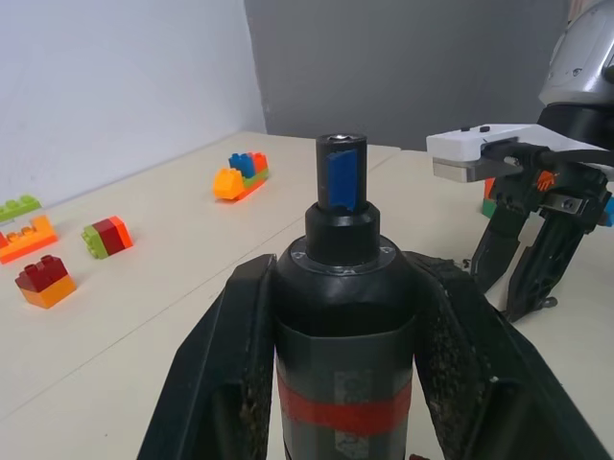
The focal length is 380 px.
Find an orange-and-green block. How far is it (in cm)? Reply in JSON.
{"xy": [235, 181], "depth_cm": 49.7}
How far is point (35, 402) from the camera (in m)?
0.248
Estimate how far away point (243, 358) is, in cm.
6.1
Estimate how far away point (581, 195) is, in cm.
21.0
